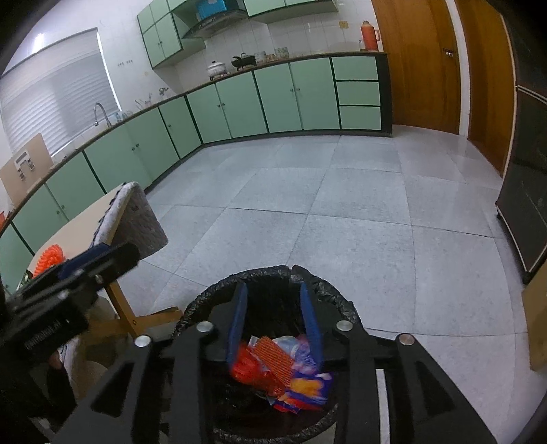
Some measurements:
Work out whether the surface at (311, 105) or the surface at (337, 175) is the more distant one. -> The surface at (311, 105).
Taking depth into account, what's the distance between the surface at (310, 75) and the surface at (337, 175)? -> Roughly 101.8 cm.
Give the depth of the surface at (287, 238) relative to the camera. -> Roughly 89.2 cm.
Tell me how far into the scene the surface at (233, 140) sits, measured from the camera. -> Roughly 218.1 cm.
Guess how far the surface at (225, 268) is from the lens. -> Roughly 84.1 cm.
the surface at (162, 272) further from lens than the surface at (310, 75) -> No.
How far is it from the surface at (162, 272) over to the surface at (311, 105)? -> Roughly 172.9 cm.
